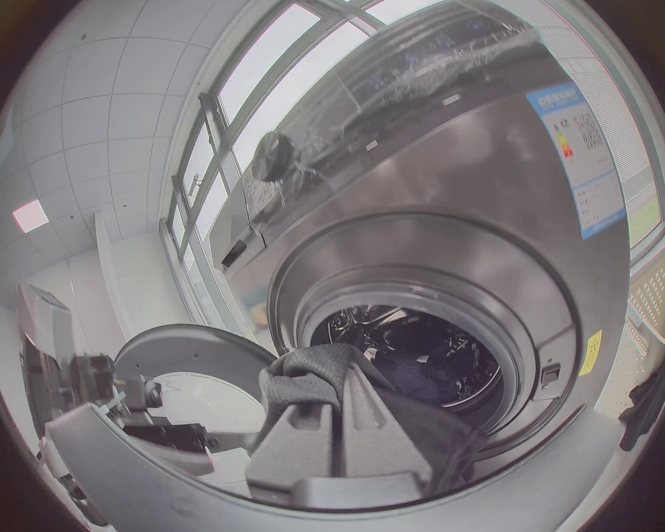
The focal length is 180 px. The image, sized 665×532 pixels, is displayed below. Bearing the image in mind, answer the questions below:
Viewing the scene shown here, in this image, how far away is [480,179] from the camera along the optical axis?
0.098 metres

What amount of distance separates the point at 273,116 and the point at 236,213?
130.1 centimetres

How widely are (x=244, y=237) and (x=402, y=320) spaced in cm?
46.5

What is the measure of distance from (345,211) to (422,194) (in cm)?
6.9

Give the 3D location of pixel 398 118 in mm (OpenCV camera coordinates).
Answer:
(50, -112, 109)

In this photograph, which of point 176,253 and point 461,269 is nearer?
point 461,269

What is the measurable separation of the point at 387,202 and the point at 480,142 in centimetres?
8.6

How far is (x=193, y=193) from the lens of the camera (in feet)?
6.247

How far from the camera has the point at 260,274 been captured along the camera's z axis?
0.276 metres

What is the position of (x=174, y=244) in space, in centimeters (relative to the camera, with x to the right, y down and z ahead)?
(-310.8, -41.7, 281.3)

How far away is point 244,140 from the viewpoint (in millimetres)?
1244

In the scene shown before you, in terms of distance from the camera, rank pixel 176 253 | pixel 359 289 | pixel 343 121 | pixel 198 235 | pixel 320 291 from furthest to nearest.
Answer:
1. pixel 176 253
2. pixel 198 235
3. pixel 320 291
4. pixel 359 289
5. pixel 343 121

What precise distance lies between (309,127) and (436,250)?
0.541 feet

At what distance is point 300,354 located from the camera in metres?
0.071

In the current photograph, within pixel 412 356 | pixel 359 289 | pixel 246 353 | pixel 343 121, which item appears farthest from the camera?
pixel 412 356

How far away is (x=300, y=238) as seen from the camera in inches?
8.06

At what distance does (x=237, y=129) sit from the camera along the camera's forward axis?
1.204 meters

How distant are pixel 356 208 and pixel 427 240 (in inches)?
2.67

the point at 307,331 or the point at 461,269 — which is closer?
the point at 461,269

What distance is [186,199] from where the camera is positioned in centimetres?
221.7

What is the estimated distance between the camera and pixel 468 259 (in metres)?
0.126

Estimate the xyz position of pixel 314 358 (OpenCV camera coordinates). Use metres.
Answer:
(-0.008, 0.039, 0.070)

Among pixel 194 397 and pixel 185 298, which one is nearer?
pixel 194 397
